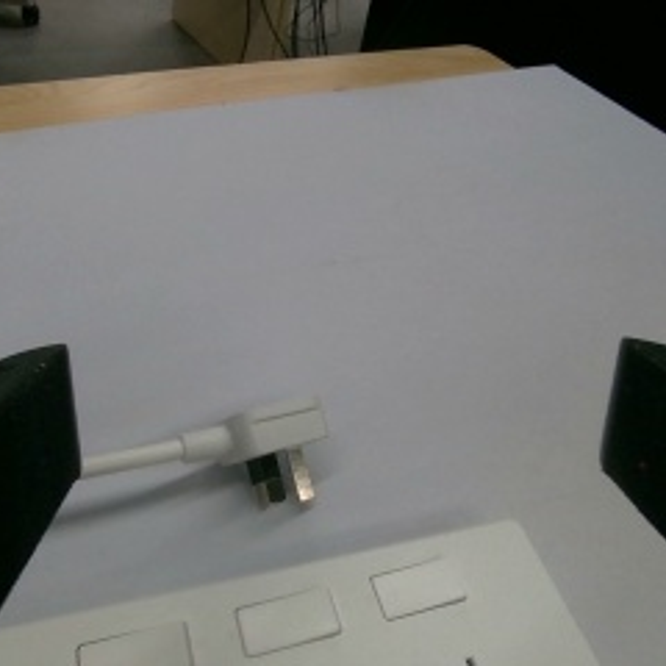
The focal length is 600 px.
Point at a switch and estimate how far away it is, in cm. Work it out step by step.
Pixel: (292, 620)
Opposite edges: (243, 633), (334, 609)
Apparent size = sqrt((334 - 243)^2 + (633 - 609)^2) = 94 px
Actual size: about 2.8 cm
Distance from the camera = focal length * actual size / apparent size = 600 * 2.8 / 94 = 17.9 cm
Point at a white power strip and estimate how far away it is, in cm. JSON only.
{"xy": [442, 600], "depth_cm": 18.7}
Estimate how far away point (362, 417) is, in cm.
26.5
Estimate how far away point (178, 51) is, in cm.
194.8
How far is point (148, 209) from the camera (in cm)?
33.7
